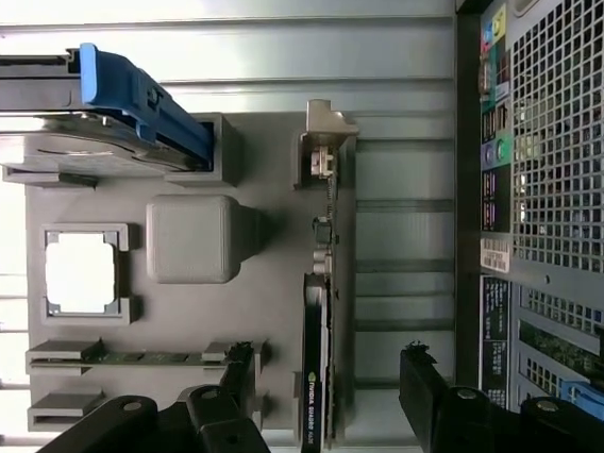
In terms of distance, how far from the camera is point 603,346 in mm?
147

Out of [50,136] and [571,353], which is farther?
[571,353]

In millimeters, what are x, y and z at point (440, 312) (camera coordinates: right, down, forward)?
(92, 57, 276)

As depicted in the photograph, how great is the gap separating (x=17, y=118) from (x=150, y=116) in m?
0.040

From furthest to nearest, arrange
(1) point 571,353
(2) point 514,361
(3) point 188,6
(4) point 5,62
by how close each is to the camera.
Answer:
(3) point 188,6, (2) point 514,361, (1) point 571,353, (4) point 5,62

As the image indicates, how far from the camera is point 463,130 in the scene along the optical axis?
257mm

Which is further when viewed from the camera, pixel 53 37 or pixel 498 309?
pixel 53 37

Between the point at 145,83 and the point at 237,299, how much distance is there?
0.165m

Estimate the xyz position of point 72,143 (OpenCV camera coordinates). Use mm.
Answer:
(-81, -29, 147)

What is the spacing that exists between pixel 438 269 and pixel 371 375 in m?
0.084

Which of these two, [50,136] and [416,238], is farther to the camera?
[416,238]

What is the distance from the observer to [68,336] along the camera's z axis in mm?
274

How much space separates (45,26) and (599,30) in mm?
317

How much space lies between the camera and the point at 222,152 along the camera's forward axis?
0.769 ft

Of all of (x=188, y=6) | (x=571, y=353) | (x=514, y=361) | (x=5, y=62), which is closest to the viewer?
(x=5, y=62)

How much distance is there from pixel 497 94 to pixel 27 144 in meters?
0.230

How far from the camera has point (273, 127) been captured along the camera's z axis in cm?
27.5

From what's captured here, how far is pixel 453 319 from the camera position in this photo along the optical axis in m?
0.275

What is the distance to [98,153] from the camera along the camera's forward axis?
0.172 m

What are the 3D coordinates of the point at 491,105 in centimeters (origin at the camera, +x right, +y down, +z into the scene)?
(11.0, -7.0, 24.2)

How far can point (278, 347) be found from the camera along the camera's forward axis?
275mm

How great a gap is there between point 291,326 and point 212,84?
0.169 m

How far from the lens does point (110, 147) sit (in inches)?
6.37
